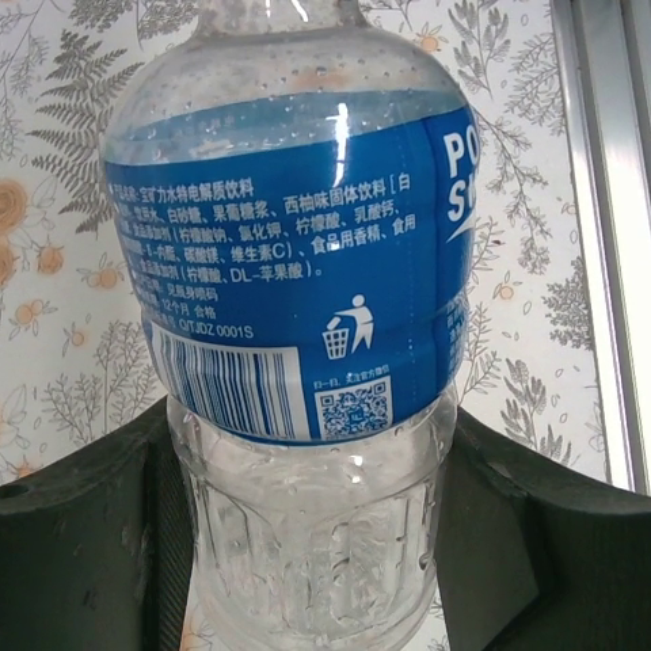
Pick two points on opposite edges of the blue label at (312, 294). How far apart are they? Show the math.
Actual size ≈ 4.5 cm
Edges: (290, 148), (335, 439)
Apparent size = √((335 - 290)² + (439 - 148)²) = 294 px
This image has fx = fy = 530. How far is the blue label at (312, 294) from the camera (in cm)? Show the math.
Depth = focal length · actual size / apparent size = 530 · 4.5 / 294 = 8.1 cm
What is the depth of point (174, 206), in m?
0.076
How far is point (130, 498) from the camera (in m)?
0.086
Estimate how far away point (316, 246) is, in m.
0.075
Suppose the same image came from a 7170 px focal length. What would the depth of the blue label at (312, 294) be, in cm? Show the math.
Depth = focal length · actual size / apparent size = 7170 · 4.5 / 294 = 109.7 cm
